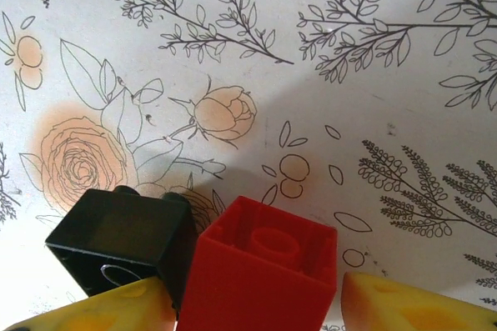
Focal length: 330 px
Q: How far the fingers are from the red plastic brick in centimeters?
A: 2.5
